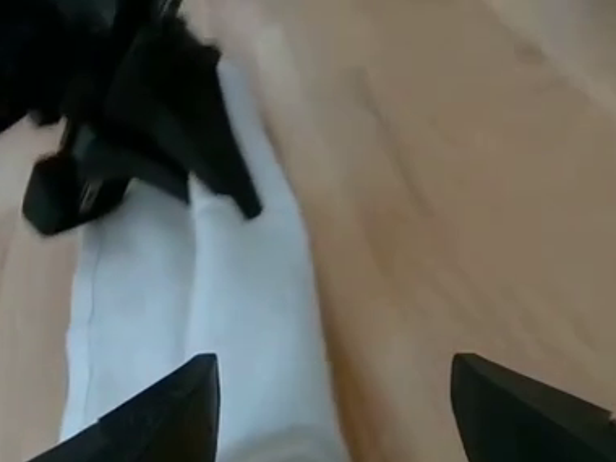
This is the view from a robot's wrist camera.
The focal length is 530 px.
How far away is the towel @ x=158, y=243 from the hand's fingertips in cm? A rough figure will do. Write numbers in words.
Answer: Twenty centimetres.
